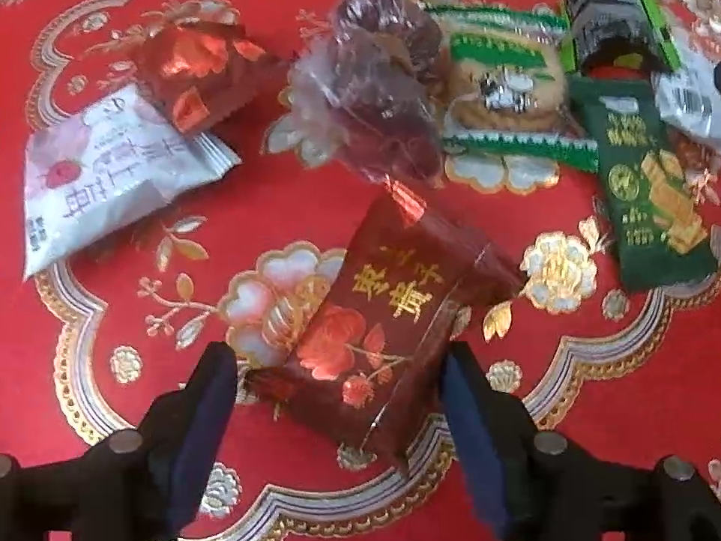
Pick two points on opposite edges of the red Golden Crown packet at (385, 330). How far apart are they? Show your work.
Actual size ≈ 6.3 cm
Endpoints: (320, 432), (455, 222)
Apparent size = √((455 − 320)² + (432 − 222)²) = 250 px
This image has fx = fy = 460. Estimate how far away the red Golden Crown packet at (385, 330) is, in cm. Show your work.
Depth = focal length × actual size / apparent size = 460 × 6.3 / 250 = 11.6 cm
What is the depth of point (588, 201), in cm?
15.5
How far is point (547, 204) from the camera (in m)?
0.155
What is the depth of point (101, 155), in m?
0.138
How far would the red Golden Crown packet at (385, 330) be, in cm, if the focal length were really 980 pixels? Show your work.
Depth = focal length × actual size / apparent size = 980 × 6.3 / 250 = 24.7 cm
